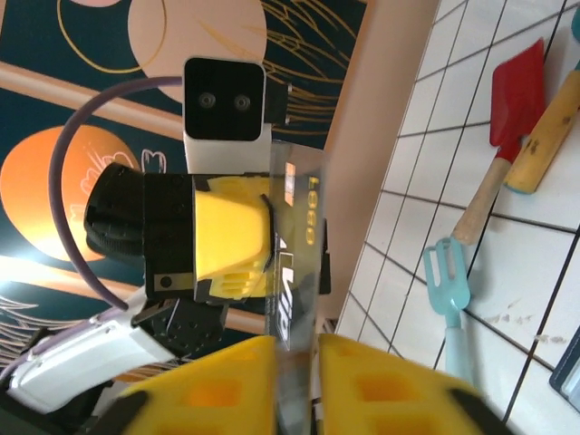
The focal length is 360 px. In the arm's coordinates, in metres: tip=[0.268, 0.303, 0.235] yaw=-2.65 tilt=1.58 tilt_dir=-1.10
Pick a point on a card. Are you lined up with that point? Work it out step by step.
Card: pixel (295, 263)
Going straight down, the gripper lands at: (297, 353)
Offset right in the image ≈ 0.024 m
Offset up in the image ≈ 0.003 m
Image right, in the arm's axes = (cos(yaw), sin(yaw)) = (cos(-2.65), sin(-2.65)) = (-0.882, -0.472)
Image up, in the arm's axes = (-sin(yaw), cos(yaw)) = (0.472, -0.882)
Move = offset right · image right + offset up · image up = 0.024 · (-0.882, -0.472) + 0.003 · (0.472, -0.882) = (-0.020, -0.014) m
Target = tip + move = (0.268, 0.303) + (-0.020, -0.014) = (0.248, 0.289) m
Distance to move = √((-0.020)² + (-0.014)²) = 0.024 m
Lined up (within 0.02 m)? 0.024 ≥ 0.02, so no
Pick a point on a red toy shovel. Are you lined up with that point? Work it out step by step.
Red toy shovel: pixel (513, 100)
Going straight down, the gripper lands at: (297, 353)
Offset right in the image ≈ 0.099 m
Offset up in the image ≈ 0.299 m
Image right, in the arm's axes = (cos(yaw), sin(yaw)) = (cos(-2.65), sin(-2.65)) = (-0.882, -0.472)
Image up, in the arm's axes = (-sin(yaw), cos(yaw)) = (0.472, -0.882)
Move = offset right · image right + offset up · image up = 0.099 · (-0.882, -0.472) + 0.299 · (0.472, -0.882) = (0.054, -0.310) m
Target = tip + move = (0.268, 0.303) + (0.054, -0.310) = (0.322, -0.007) m
Distance to move = √(0.054² + (-0.310)²) = 0.315 m
Lined up (within 0.02 m)? 0.315 ≥ 0.02, so no
